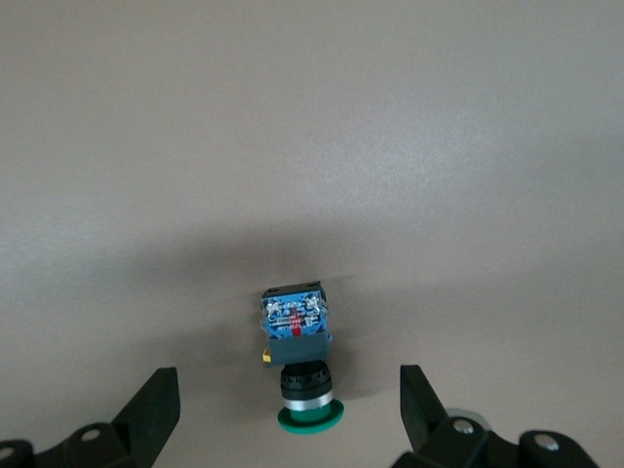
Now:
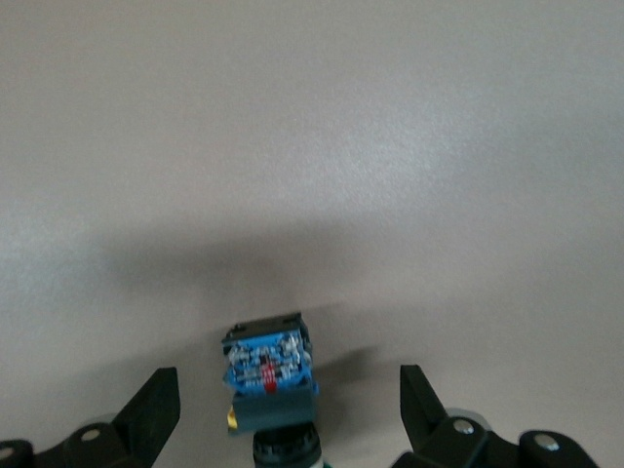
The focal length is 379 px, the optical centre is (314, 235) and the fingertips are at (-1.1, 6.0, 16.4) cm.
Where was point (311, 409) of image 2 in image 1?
[326, 351]
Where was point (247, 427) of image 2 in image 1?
[278, 362]
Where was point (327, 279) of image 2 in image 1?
[341, 256]
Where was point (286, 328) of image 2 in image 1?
[309, 289]
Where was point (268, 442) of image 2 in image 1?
[293, 374]
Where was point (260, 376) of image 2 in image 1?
[289, 323]
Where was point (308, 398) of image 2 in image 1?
[324, 342]
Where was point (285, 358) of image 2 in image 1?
[308, 311]
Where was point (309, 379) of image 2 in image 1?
[325, 329]
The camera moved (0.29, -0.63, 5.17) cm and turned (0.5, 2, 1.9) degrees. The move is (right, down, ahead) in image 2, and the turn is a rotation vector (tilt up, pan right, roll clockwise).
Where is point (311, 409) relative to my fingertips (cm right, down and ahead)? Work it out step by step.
Match in image 1: (326, 351)
Lens distortion: small
With the camera's turn undone = (326, 351) rotated by (-0.5, -2, -1.9) degrees = (317, 354)
Parallax in y = 354 - 409 = -55 px
Pixels from centre = 354 - 235 = 119 px
Depth = (focal length * move down - pixels from centre * move ahead) / parallax = (379 * (-0.63) - 119 * 5.17) / (-55) = (-238.77 - 615.23) / (-55) = -854 / (-55) = 15.5 cm
Right of the camera = (x - centre x) * depth / focal length = (311 - 314) * 15.5 / 379 = -0.1 cm
Down from the camera = (y - centre y) * depth / focal length = (409 - 235) * 15.5 / 379 = 7.1 cm
Offset = (right, down, depth) - fingertips = (-0.1, 7.1, 15.5) - (-1.1, 6.0, 16.4) = (1.0, 1.1, -0.9) cm
Between the fingers? maybe
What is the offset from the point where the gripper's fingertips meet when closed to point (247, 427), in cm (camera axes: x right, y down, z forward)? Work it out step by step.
Match in image 1: (278, 362)
Lens distortion: small
With the camera's turn undone = (278, 362) rotated by (-0.5, -2, -1.9) degrees = (269, 368)
Parallax in y = 368 - 427 = -59 px
Pixels from centre = 368 - 235 = 133 px
Depth = (focal length * move down - pixels from centre * move ahead) / parallax = (379 * (-0.63) - 133 * 5.17) / (-59) = (-238.77 - 687.61) / (-59) = -926.38 / (-59) = 15.7 cm
Right of the camera = (x - centre x) * depth / focal length = (247 - 314) * 15.7 / 379 = -2.8 cm
Down from the camera = (y - centre y) * depth / focal length = (427 - 235) * 15.7 / 379 = 8.0 cm
Offset = (right, down, depth) - fingertips = (-2.8, 8.0, 15.7) - (-1.1, 6.0, 16.4) = (-1.7, 2.0, -0.7) cm
Between the fingers? no
